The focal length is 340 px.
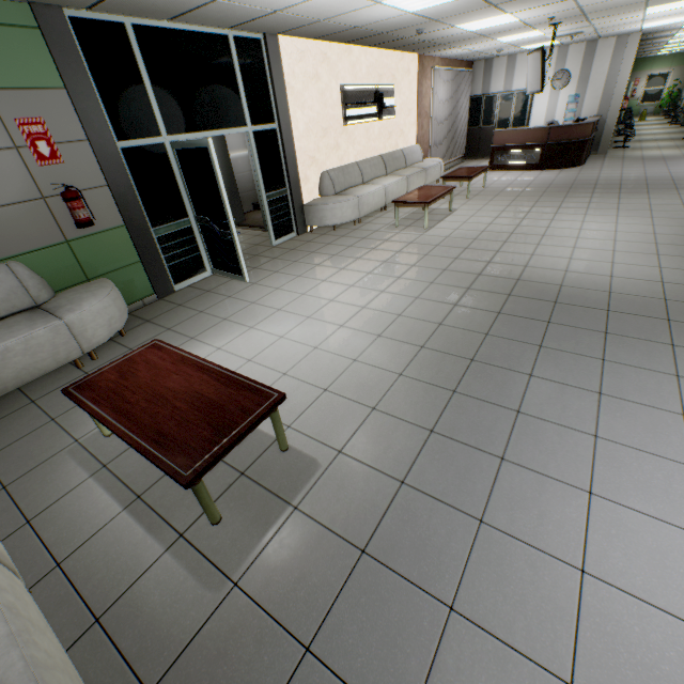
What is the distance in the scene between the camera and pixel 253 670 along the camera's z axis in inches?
60.8

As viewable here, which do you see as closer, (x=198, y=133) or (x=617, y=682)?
(x=617, y=682)

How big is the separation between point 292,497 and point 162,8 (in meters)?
5.46

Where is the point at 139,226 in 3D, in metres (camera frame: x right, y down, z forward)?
(-2.81, -1.61, 4.74)

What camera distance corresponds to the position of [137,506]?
7.54 feet

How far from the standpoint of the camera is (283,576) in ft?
6.08

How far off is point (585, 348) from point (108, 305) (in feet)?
16.7

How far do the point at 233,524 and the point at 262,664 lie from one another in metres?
0.73

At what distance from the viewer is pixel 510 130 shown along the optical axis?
35.2ft

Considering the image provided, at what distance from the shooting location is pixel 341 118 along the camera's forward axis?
300 inches

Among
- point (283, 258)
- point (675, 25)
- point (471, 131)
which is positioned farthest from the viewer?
point (471, 131)

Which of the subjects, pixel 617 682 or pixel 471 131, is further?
pixel 471 131

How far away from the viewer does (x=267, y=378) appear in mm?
3312

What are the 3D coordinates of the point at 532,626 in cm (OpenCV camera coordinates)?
(88, 131, 157)

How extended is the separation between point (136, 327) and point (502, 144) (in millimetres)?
11933

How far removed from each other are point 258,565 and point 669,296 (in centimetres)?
490

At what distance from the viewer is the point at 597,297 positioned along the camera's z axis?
3.97 metres

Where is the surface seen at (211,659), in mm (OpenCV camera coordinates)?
(-609, 1478, 1590)

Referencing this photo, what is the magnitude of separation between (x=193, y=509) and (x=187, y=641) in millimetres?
717

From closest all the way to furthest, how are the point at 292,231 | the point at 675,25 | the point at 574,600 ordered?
the point at 574,600, the point at 292,231, the point at 675,25

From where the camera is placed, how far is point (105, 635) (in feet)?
5.61

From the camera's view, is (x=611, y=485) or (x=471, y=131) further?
(x=471, y=131)

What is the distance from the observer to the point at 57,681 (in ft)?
3.92
